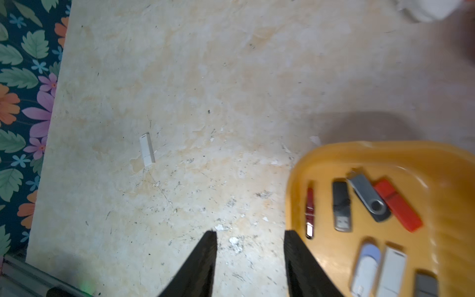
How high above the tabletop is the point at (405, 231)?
~0.0 cm
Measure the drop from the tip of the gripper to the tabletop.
~14.8 cm
